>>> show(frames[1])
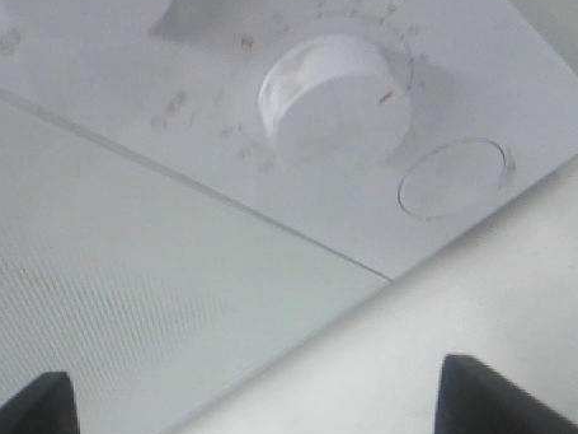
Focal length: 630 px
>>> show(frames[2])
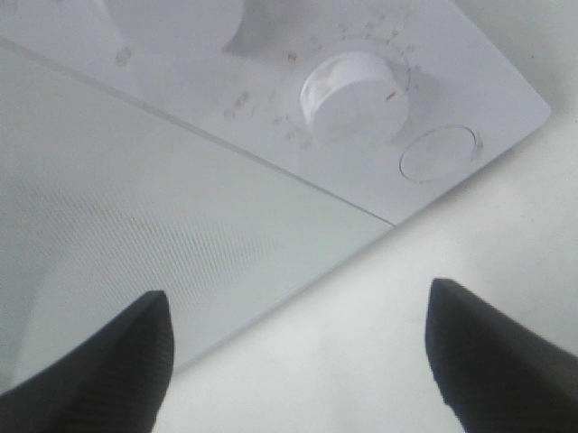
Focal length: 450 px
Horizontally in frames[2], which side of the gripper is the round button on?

Right.

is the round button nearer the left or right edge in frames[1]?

Right.

